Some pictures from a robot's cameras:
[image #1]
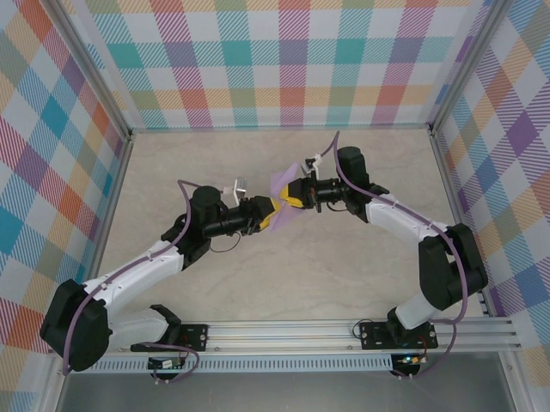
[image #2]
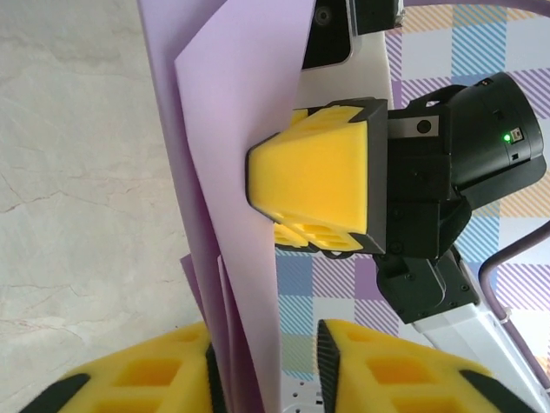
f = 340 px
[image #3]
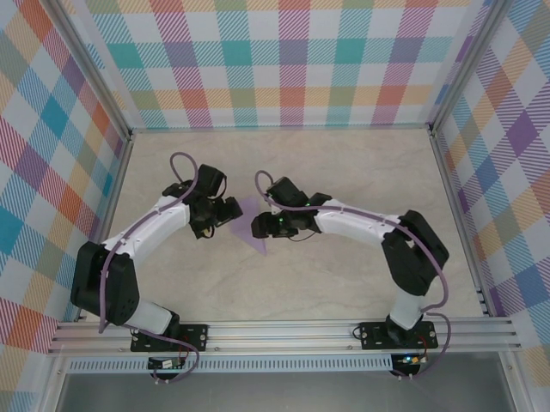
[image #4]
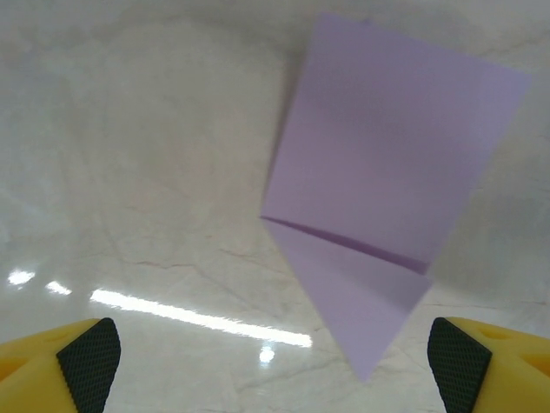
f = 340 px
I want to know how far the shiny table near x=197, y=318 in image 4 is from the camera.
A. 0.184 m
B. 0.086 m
A. 0.184 m
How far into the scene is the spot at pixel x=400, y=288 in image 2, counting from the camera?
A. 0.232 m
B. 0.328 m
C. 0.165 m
A. 0.232 m
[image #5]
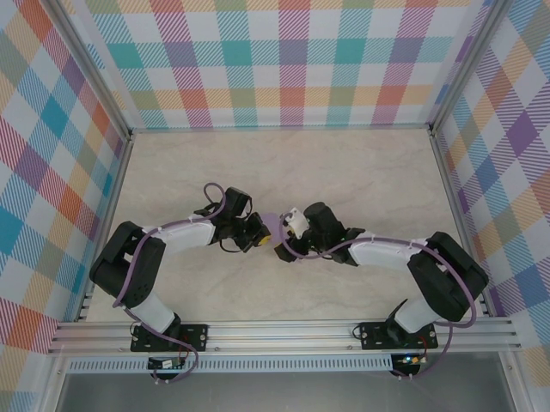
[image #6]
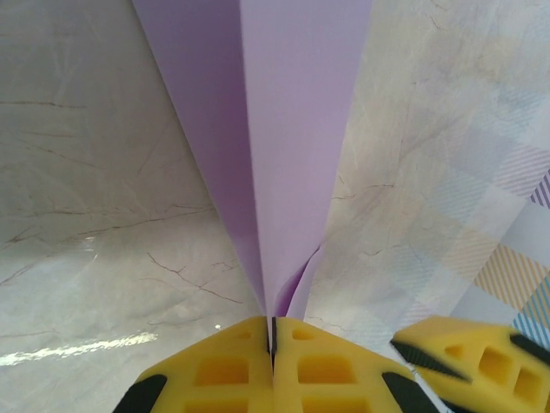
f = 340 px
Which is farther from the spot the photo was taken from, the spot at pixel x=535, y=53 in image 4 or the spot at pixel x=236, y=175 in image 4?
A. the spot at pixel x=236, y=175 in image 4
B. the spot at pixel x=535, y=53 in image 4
B. the spot at pixel x=535, y=53 in image 4
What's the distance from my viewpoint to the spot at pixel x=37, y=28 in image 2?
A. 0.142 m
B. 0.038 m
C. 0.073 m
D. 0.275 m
D. 0.275 m
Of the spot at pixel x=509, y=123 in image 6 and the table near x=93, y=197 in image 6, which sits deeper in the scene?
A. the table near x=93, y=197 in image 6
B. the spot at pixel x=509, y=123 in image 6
B. the spot at pixel x=509, y=123 in image 6
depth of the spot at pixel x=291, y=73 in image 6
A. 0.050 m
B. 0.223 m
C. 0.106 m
C. 0.106 m
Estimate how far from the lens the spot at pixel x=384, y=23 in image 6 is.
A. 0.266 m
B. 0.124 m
B. 0.124 m
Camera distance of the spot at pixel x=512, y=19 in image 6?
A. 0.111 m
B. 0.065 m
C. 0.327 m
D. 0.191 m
D. 0.191 m
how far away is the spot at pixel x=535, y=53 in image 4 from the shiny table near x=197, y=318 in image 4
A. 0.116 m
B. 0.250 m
B. 0.250 m
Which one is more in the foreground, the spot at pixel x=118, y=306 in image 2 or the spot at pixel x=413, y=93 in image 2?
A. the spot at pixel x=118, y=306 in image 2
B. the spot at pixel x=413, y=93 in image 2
A. the spot at pixel x=118, y=306 in image 2
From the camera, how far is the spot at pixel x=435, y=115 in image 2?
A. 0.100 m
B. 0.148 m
B. 0.148 m
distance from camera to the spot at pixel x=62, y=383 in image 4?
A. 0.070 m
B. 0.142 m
A. 0.070 m
